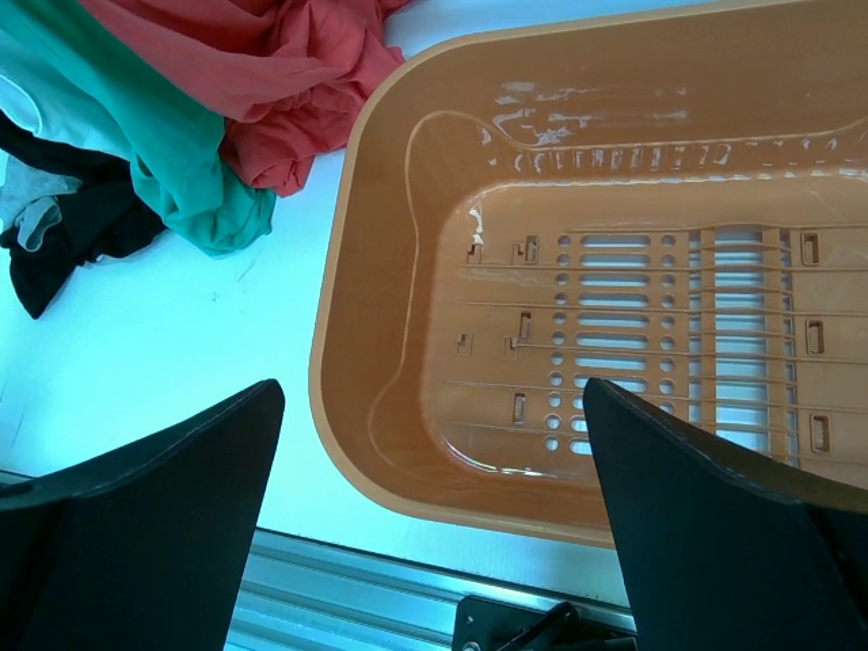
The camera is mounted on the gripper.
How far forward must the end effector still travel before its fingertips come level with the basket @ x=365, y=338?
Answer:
Roughly 124 millimetres
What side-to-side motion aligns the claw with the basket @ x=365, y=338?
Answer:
42 millimetres left
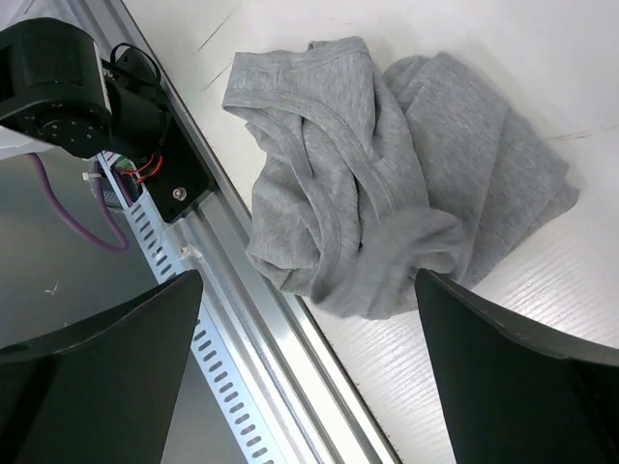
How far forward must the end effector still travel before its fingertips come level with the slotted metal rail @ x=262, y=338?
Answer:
Roughly 63 millimetres
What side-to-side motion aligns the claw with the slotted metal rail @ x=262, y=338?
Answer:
42 millimetres left
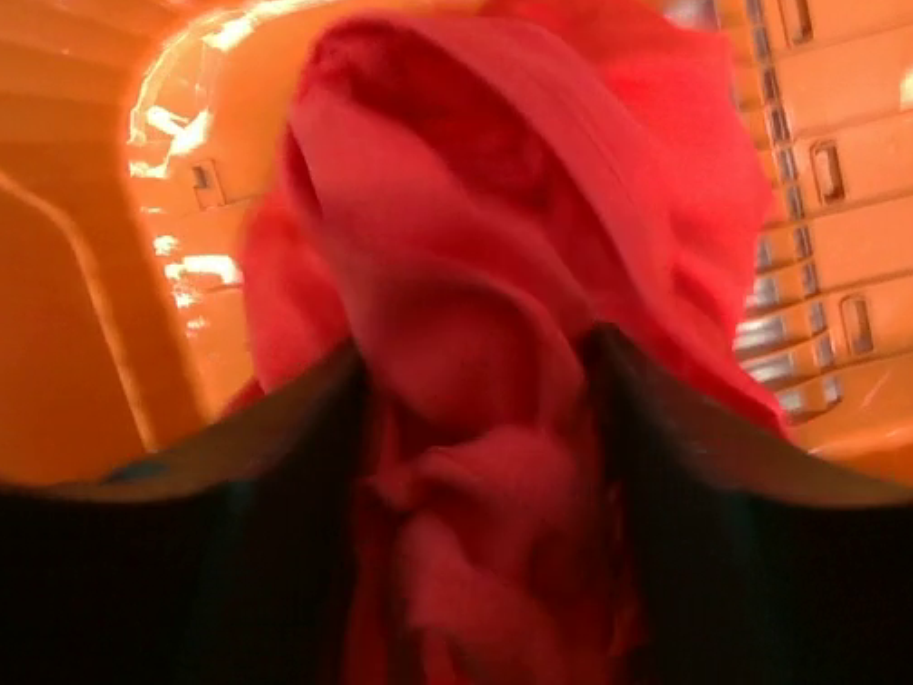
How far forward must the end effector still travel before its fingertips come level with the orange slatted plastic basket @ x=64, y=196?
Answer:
Roughly 89 millimetres
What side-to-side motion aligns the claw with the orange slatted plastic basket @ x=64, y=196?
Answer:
146 millimetres left
